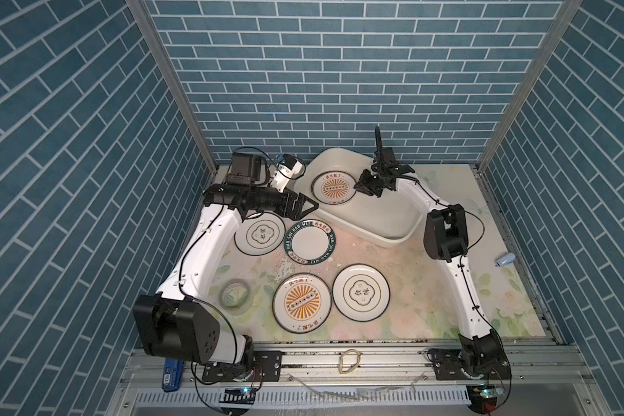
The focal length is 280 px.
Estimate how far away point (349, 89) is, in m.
0.990
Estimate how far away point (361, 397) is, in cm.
71.3
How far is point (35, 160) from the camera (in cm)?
52.0
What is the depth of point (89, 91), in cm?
63.9
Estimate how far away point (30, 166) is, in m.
0.519
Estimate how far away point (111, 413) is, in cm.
69.8
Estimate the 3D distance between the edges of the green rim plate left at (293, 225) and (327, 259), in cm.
17.8
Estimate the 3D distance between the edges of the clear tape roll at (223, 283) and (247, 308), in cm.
10.6
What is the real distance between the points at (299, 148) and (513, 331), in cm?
97.2
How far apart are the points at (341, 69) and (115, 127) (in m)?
0.663
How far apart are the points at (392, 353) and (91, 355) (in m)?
0.739
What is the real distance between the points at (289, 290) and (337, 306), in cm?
15.9
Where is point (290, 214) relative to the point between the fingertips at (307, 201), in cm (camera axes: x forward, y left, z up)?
-8.5, 3.2, -2.8
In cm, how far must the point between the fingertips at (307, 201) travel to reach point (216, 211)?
28.7
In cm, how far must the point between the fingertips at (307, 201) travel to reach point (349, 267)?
29.2
